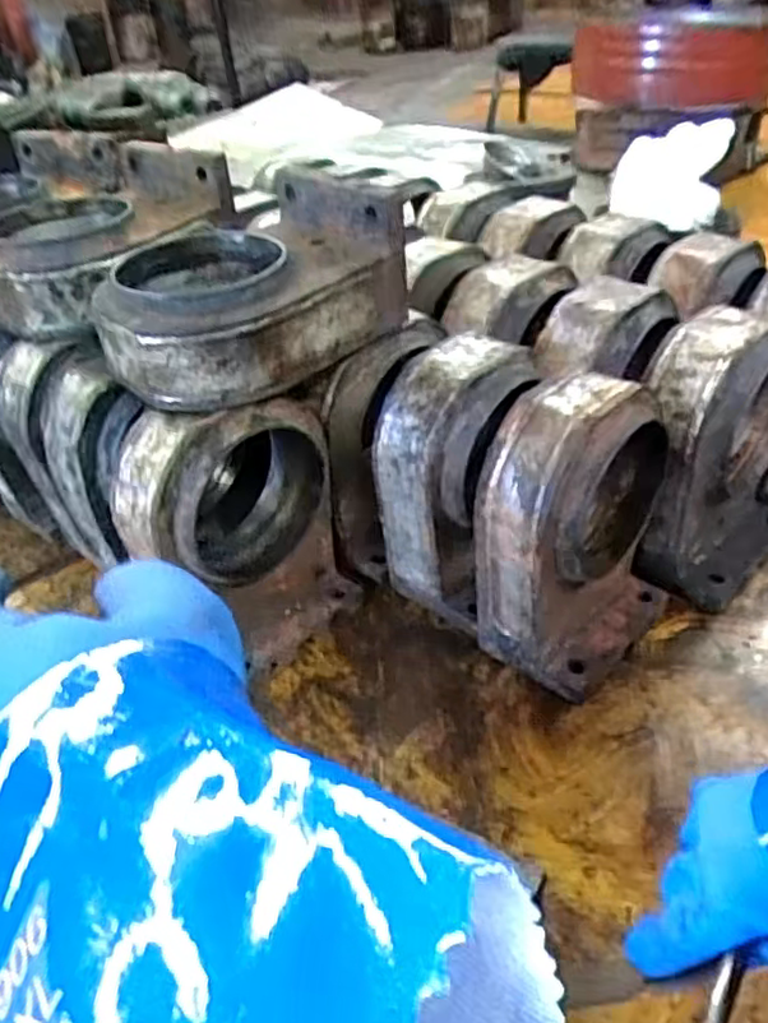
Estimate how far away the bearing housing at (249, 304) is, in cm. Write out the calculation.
Opposite edges: (108, 365), (401, 205)
Physical span ≈ 35.7 cm
Span in the image = √((401 − 108)² + (365 − 205)²) = 334 px
Focal length ≈ 790 px
Depth = focal length × physical span ÷ span in the image = 790 × 35.7 ÷ 334 = 84.4 cm
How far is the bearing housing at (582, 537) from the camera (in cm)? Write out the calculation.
Opposite edges: (574, 373), (568, 700)
Physical span ≈ 35.1 cm
Span in the image = √((574 − 568)² + (700 − 373)²) = 327 px
Depth = focal length × physical span ÷ span in the image = 790 × 35.1 ÷ 327 = 84.8 cm
